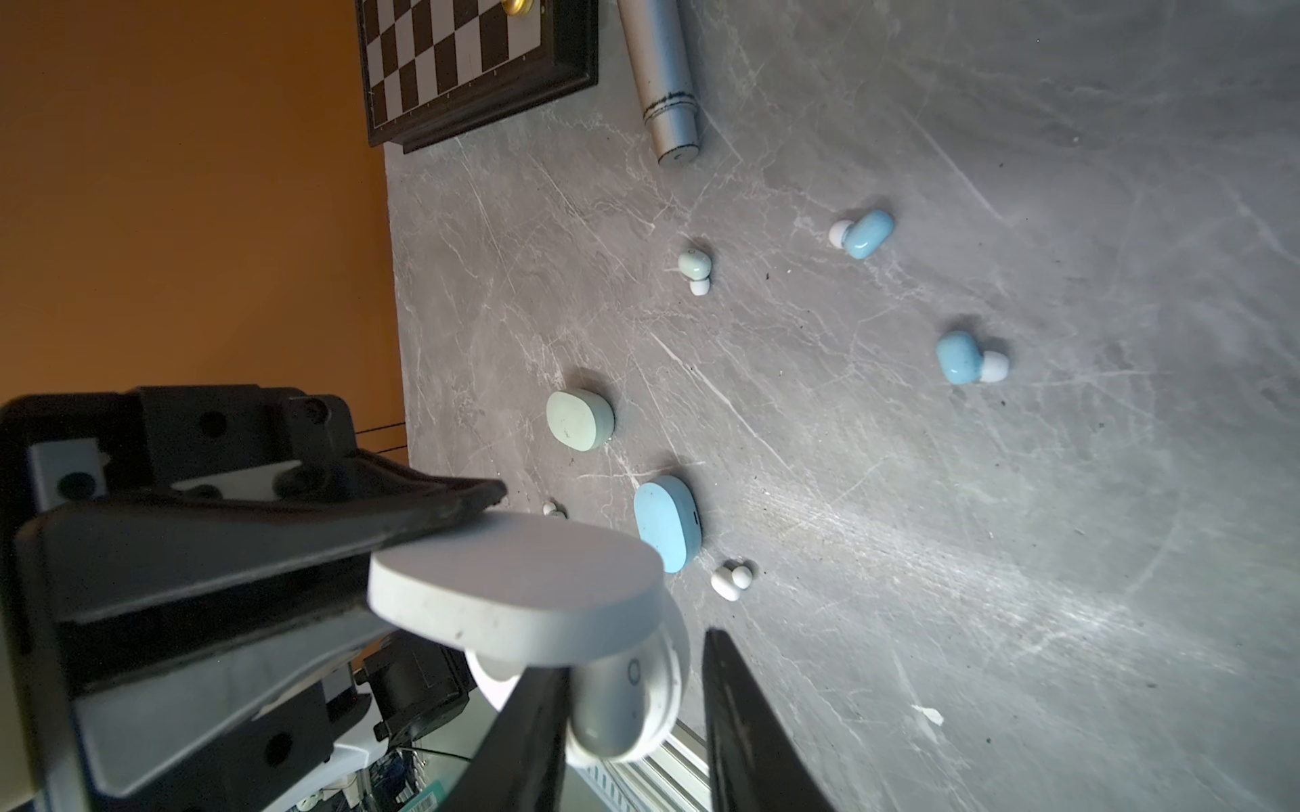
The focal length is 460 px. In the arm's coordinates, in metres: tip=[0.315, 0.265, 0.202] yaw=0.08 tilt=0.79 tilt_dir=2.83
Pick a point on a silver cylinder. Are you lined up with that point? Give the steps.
Silver cylinder: pixel (647, 35)
Going straight down, the gripper lands at: (630, 652)
Gap right in the picture ≈ -0.129 m, after correcting for the viewing angle (in raw pixels, the point is right of the landing spot)
Gap up in the picture ≈ 0.201 m
Picture right, in the arm's axes = (cos(yaw), sin(yaw)) = (cos(0.08), sin(0.08)) = (0.997, 0.080)
Picture up, in the arm's axes = (-sin(yaw), cos(yaw)) = (-0.080, 0.997)
Move = gap right × picture right + gap up × picture up = -0.129 × (0.997, 0.080) + 0.201 × (-0.080, 0.997) = (-0.145, 0.190) m
Goal = tip + move = (0.315, 0.265) + (-0.145, 0.190) = (0.170, 0.455) m
Length of the move = √((-0.145)² + 0.190²) = 0.239 m
Lined up (within 0.02 m)? 0.239 ≥ 0.02, so no
